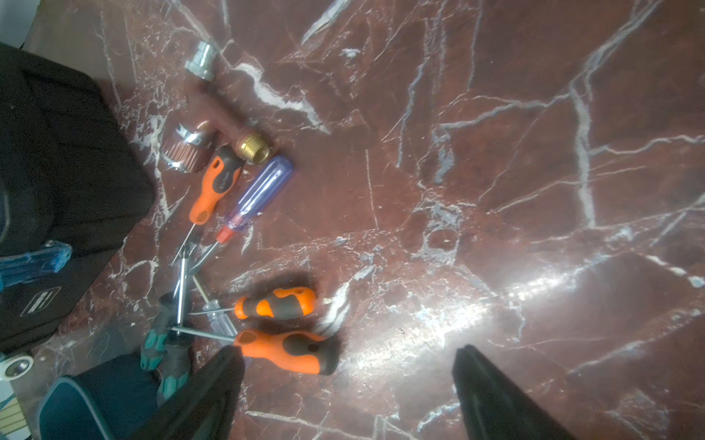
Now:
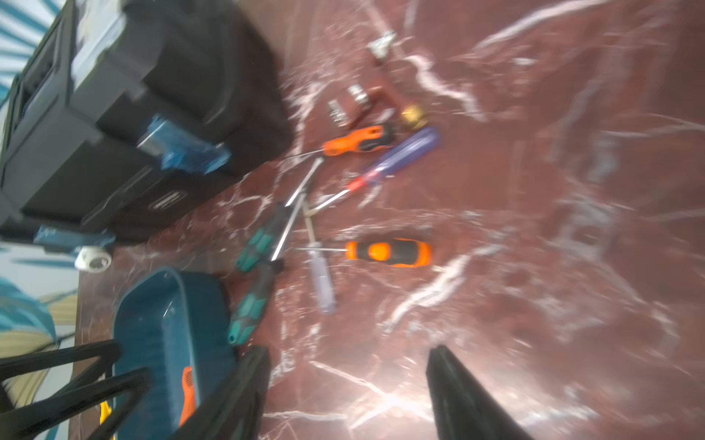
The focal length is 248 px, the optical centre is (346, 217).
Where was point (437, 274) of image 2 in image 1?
[328, 306]
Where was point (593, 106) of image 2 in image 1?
[424, 97]
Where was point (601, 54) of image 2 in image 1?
[421, 31]
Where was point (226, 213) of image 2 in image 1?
[122, 285]
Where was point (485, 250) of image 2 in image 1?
[363, 274]
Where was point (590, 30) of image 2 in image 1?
[406, 0]
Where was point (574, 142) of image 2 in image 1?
[415, 141]
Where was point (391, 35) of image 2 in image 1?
[209, 44]
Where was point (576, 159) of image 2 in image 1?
[420, 160]
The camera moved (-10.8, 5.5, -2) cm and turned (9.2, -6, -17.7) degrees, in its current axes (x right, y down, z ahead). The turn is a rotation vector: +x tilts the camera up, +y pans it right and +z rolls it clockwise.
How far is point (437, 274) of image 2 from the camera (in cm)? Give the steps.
Same point in image 1: (328, 306)
Lens distortion: small
Without the rotation = (328, 306) rotated by (-9.2, 6, 17.7) degrees = (319, 346)
Parallax in x = 319 - 437 = -118 px
Pixels from centre = 319 - 346 = -27 px
Depth = (focal length × move right - pixels from centre × move ahead) / parallax = (248 × (-10.8) - (-27) × (-2)) / (-118) = (-2678.4 - 54) / (-118) = -2732.4 / (-118) = 23.2 cm
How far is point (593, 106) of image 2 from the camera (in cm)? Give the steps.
Same point in image 1: (424, 97)
Lens distortion: small, but non-square pixels can throw off triangulation
Estimated depth ≈ 20.1 cm
